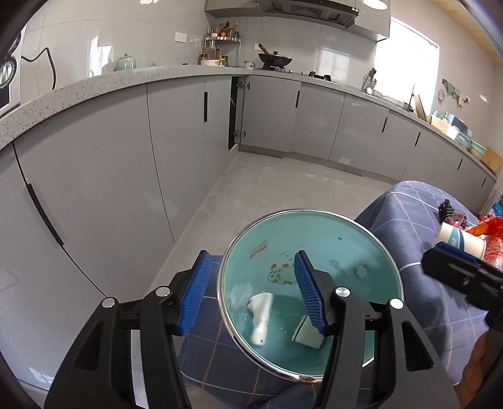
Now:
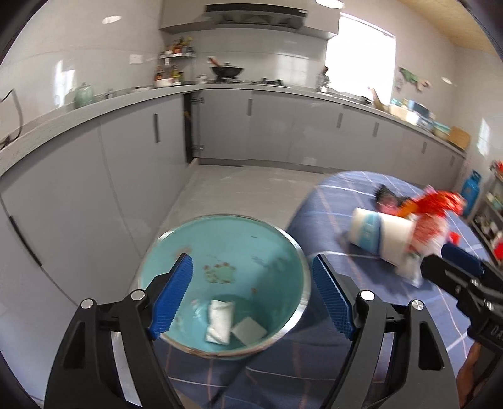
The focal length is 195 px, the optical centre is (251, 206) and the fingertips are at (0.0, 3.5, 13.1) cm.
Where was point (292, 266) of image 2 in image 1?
[377, 273]
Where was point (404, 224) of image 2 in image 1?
[479, 243]
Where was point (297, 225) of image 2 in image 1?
[384, 230]
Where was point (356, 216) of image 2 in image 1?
[442, 230]
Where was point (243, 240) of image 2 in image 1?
[327, 241]
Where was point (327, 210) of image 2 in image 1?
[407, 218]
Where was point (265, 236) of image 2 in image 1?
[353, 238]
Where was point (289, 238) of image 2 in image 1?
[380, 243]
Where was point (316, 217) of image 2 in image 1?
[402, 224]
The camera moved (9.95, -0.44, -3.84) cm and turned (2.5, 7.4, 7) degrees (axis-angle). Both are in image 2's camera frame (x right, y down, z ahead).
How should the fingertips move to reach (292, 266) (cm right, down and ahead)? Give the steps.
In image 1: (377, 273)
Lens distortion: too large to triangulate
Depth: about 26.6 cm
Right of the camera: about 5.8 cm
Down from the camera: about 8.5 cm
Offset = (right, down, depth) - fingertips = (5.8, 8.5, 26.6) - (0.0, 3.5, 13.1) = (5.8, 5.0, 13.5) cm
Between the fingers? no
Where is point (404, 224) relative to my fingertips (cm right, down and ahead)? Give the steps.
In image 1: (479, 243)
Lens distortion: too large to triangulate
Depth: about 18.1 cm
Right of the camera: about 18.5 cm
Down from the camera: about 2.1 cm
Offset = (right, down, depth) - fingertips = (18.5, 2.1, 18.1) - (0.0, 3.5, 13.1) = (18.5, -1.4, 5.0) cm
Between the fingers? no
